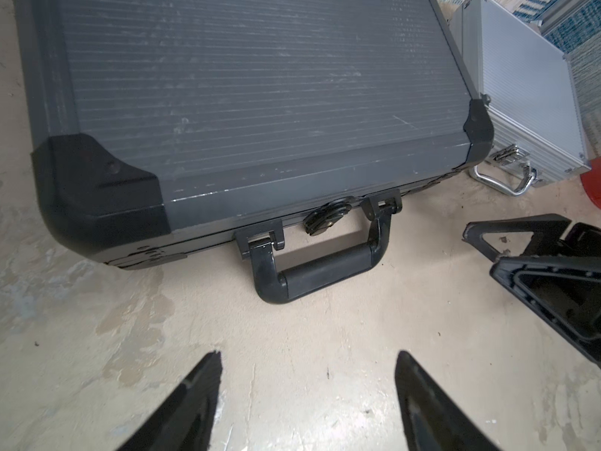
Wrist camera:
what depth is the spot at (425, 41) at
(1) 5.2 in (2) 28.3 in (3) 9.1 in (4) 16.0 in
3
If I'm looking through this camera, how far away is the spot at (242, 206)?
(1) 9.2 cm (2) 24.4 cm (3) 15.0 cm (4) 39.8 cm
3
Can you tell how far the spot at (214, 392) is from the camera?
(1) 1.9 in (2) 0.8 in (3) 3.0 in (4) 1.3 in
3
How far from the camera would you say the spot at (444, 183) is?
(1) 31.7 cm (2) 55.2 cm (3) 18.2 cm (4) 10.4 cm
1
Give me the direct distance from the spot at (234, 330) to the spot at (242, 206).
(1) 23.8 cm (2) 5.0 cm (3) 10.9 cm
3
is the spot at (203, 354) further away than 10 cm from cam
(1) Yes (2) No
1
